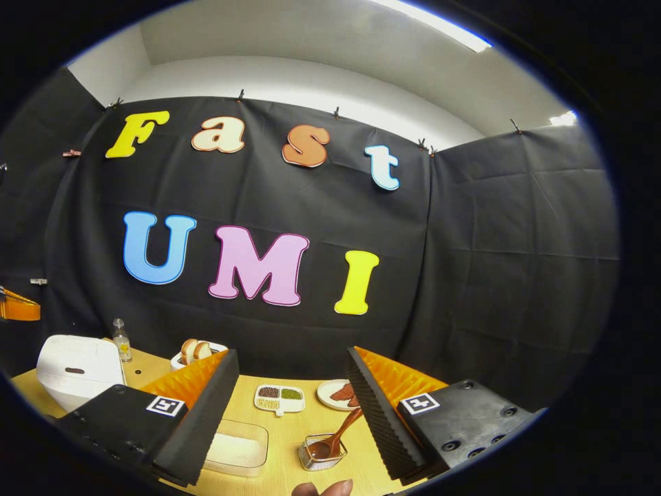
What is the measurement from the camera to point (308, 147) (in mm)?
898

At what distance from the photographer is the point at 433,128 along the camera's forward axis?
4.101ft

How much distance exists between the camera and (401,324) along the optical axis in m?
1.00

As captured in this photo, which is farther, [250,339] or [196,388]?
[250,339]

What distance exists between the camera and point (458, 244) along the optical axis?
3.033ft

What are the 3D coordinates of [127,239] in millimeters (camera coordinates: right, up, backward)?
(-784, 46, -590)

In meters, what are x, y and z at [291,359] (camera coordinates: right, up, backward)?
(-0.144, -0.531, -0.802)

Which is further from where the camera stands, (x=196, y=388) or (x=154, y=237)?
(x=154, y=237)

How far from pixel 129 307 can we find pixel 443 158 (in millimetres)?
1789

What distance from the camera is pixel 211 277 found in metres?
0.74

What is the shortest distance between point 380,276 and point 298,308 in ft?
1.29

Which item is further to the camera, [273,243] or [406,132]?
[406,132]

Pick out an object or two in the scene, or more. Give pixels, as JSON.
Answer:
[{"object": "cooker", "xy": [73, 368]}, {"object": "spoon", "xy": [332, 443]}, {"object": "rice box", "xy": [235, 446]}]

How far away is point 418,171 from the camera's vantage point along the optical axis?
111.0 cm

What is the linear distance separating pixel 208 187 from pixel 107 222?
0.48m

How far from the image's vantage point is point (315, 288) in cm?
85.9

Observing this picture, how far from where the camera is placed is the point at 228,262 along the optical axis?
0.76 m

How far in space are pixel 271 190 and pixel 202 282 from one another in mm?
496
